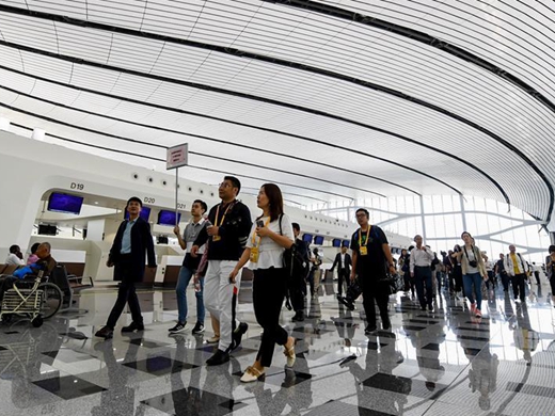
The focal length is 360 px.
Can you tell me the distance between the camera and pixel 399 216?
46.2m

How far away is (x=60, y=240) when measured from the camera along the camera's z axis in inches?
528

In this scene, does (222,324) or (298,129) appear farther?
(298,129)

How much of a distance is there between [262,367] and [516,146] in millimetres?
26675

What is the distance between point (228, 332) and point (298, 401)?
42.5 inches

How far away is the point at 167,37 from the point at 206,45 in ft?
4.87

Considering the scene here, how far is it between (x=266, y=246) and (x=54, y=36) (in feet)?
51.4

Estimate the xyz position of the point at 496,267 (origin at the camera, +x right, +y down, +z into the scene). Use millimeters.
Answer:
(8857, 2389, 13836)

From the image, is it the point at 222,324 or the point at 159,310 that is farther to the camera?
the point at 159,310

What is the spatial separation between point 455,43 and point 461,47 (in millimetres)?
513

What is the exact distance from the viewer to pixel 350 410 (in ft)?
6.42

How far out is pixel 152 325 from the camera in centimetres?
490

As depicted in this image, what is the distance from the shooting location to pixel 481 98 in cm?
1744

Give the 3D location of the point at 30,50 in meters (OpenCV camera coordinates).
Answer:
(-9.97, -6.39, 15.35)

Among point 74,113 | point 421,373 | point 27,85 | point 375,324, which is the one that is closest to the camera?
point 421,373

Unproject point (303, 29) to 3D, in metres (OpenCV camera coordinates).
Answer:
(0.98, -6.53, 13.05)

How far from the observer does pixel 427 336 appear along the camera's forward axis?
13.4ft

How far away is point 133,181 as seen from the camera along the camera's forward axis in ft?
40.5

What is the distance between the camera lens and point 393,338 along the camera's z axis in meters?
3.98

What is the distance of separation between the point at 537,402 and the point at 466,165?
30790 millimetres

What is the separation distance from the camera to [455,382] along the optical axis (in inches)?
93.9

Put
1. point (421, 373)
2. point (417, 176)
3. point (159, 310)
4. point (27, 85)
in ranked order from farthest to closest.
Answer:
point (417, 176) > point (27, 85) > point (159, 310) > point (421, 373)
